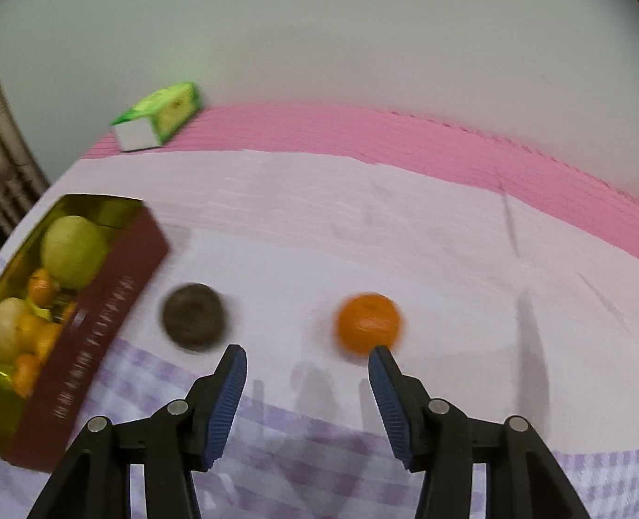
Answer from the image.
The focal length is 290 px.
(1) For the spot at pixel <507, 122> and the spot at pixel <132, 415>, whose distance to the camera is larger?
A. the spot at pixel <507, 122>
B. the spot at pixel <132, 415>
Solution: A.
(2) Less than 200 millimeters from the camera: is that where the spot at pixel <352, 161> is?
A. No
B. Yes
Solution: A.
(3) Farther one, the spot at pixel <121, 389> or the spot at pixel <123, 171>?
A. the spot at pixel <121, 389>
B. the spot at pixel <123, 171>
Solution: B.
(4) Estimate the camera's range to the spot at pixel <284, 494>.
A. 63 millimeters
B. 36 millimeters
C. 109 millimeters
D. 21 millimeters
Solution: C.
